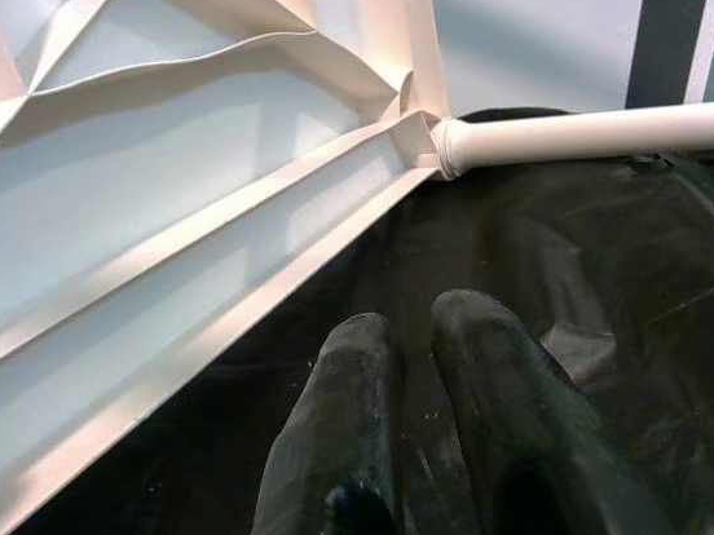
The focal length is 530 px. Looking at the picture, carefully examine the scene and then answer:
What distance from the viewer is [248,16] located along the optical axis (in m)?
0.220

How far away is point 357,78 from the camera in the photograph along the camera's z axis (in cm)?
28.6

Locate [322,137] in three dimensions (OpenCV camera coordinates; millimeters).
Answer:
(-17, -67, 270)

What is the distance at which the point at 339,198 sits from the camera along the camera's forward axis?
0.272 m

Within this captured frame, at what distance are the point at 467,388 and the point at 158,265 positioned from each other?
14.0 cm

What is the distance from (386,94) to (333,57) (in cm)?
5.2

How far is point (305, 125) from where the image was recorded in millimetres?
259

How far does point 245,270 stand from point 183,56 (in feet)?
0.278

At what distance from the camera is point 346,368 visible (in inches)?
2.88

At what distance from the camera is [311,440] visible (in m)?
0.063

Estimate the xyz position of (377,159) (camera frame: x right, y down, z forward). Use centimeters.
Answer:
(1.2, -6.3, 30.6)

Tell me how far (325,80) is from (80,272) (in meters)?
0.165

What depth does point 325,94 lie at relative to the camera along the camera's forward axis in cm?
27.5

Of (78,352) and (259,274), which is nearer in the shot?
(78,352)

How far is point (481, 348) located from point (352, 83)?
0.245 meters

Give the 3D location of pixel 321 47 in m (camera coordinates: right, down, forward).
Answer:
(-0.017, -0.107, 0.254)

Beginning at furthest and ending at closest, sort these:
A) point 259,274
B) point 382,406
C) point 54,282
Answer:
point 259,274, point 54,282, point 382,406

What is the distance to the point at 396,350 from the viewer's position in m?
0.086

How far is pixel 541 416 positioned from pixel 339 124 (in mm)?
246

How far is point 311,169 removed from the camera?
0.808 ft

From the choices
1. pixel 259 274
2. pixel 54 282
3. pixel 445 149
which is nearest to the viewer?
pixel 54 282

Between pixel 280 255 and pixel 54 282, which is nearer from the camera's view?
pixel 54 282
